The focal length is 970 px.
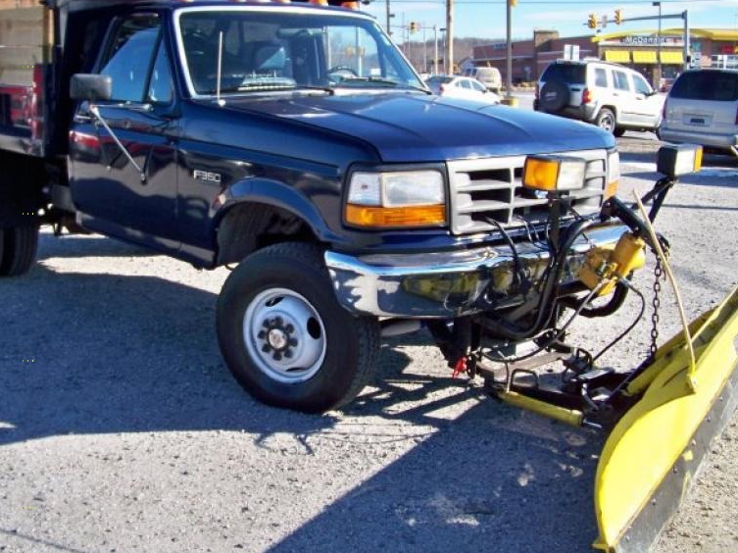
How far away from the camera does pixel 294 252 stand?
15.0 ft

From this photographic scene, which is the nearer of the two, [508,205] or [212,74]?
[508,205]

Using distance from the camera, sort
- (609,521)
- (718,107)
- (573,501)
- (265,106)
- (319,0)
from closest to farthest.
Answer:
(609,521) → (573,501) → (265,106) → (319,0) → (718,107)

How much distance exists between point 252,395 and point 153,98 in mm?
1824

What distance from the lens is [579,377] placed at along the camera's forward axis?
4.55m

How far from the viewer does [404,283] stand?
416 cm

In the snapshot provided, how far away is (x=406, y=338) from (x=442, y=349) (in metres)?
1.23

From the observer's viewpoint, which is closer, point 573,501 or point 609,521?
point 609,521

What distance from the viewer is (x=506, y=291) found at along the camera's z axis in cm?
439

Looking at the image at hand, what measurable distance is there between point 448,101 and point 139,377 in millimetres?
2278

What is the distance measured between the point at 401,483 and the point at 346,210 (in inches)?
47.0

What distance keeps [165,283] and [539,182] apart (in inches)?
161

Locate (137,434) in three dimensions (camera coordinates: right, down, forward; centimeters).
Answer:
(-107, 73, 448)

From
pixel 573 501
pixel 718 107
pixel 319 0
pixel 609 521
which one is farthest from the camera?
pixel 718 107

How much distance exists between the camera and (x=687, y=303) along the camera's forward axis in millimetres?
6759

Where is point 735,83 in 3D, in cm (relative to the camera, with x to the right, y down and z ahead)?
(635, -334, 1700)

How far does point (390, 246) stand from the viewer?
4232 mm

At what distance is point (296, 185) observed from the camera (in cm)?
450

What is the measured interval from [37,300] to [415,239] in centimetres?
371

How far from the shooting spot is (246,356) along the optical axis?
4.79m

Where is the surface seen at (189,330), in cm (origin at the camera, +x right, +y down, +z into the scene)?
(-115, 35, 617)

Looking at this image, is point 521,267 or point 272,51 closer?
point 521,267

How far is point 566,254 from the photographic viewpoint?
4226mm
